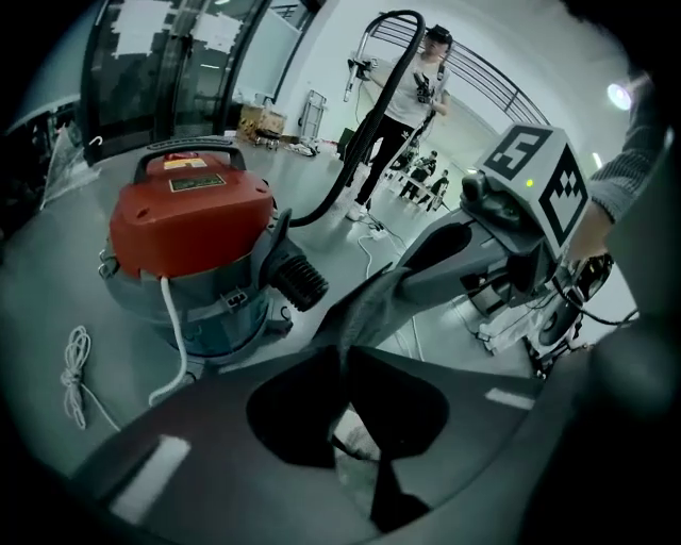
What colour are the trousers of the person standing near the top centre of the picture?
Black
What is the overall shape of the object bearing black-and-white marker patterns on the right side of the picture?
Roughly a cube
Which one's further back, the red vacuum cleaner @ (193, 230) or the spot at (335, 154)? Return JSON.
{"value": "spot at (335, 154)"}
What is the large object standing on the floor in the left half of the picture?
It is a canister vacuum cleaner.
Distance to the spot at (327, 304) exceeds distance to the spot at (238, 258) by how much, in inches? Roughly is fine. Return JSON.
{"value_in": 19}
